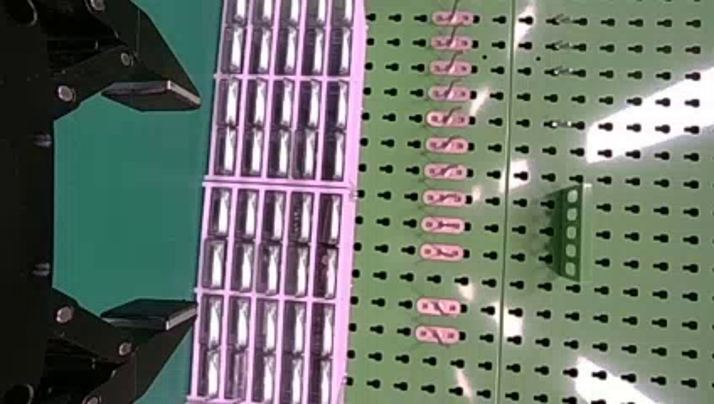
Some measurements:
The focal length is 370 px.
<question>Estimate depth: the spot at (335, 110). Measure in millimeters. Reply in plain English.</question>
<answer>Relative to the camera, the spot at (335, 110) sits at a depth of 549 mm.</answer>
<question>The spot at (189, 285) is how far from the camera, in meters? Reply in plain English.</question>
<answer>The z-distance from the camera to the spot at (189, 285) is 0.518 m.</answer>
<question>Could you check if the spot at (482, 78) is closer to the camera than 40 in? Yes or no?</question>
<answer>Yes.</answer>
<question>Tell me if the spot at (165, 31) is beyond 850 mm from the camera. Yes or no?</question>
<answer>No.</answer>
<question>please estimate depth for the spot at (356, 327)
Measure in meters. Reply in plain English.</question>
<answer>The z-distance from the camera to the spot at (356, 327) is 0.670 m.</answer>
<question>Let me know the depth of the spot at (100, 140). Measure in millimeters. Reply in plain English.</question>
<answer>The spot at (100, 140) is at a depth of 350 mm.</answer>
